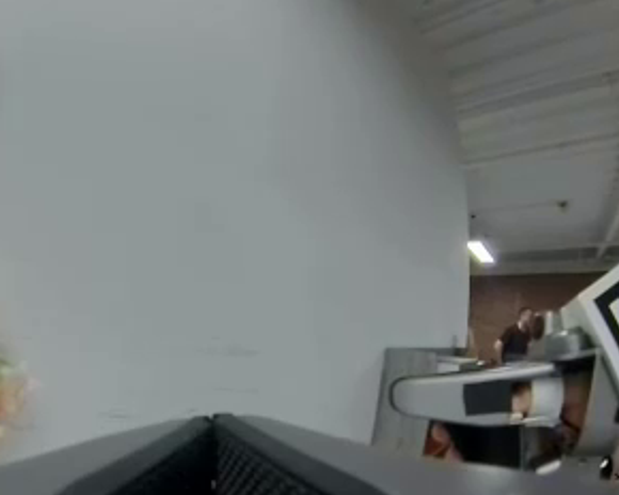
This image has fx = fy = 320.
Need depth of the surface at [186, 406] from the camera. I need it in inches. 15.0 inches
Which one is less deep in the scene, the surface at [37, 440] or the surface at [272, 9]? the surface at [37, 440]
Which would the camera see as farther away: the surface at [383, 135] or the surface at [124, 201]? the surface at [383, 135]
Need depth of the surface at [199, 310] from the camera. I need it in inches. 16.2 inches
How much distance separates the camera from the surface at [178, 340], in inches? 15.0 inches
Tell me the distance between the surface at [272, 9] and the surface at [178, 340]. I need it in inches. 26.4 inches
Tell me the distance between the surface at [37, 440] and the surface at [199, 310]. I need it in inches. 10.2 inches
